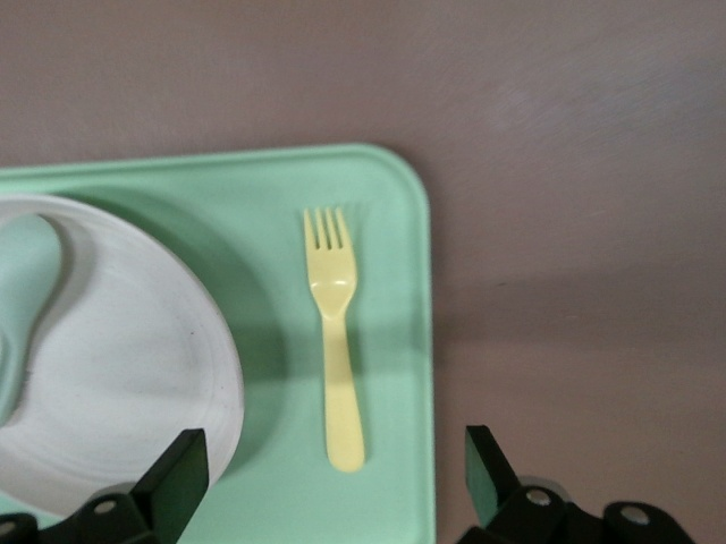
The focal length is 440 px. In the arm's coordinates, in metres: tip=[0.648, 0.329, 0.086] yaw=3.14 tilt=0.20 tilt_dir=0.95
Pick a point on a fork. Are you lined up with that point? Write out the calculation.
Fork: at (334, 328)
Where the gripper would land: (362, 340)
Offset right in the picture ~ -0.015 m
Offset up in the picture ~ 0.008 m
Picture right, in the arm's axes = (cos(yaw), sin(yaw)) = (cos(3.14), sin(3.14)) = (-1.000, 0.002)
Picture up, in the arm's axes = (-sin(yaw), cos(yaw)) = (-0.002, -1.000)
Move = offset right * picture right + offset up * picture up = -0.015 * (-1.000, 0.002) + 0.008 * (-0.002, -1.000) = (0.015, -0.008) m
Target = tip + move = (0.648, 0.329) + (0.015, -0.008) = (0.663, 0.321) m
Length of the move = sqrt(0.015**2 + (-0.008)**2) = 0.017 m
Lined up (within 0.02 m)? 0.017 < 0.02, so yes
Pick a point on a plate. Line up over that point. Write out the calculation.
Plate: at (124, 350)
Where the gripper would land: (362, 340)
Offset right in the picture ~ -0.139 m
Offset up in the picture ~ -0.009 m
Picture right, in the arm's axes = (cos(yaw), sin(yaw)) = (cos(3.14), sin(3.14)) = (-1.000, 0.002)
Picture up, in the arm's axes = (-sin(yaw), cos(yaw)) = (-0.002, -1.000)
Move = offset right * picture right + offset up * picture up = -0.139 * (-1.000, 0.002) + (-0.009) * (-0.002, -1.000) = (0.139, 0.009) m
Target = tip + move = (0.648, 0.329) + (0.139, 0.009) = (0.787, 0.338) m
Length of the move = sqrt(0.139**2 + 0.009**2) = 0.139 m
Lined up already (within 0.02 m)? 0.139 >= 0.02, so no
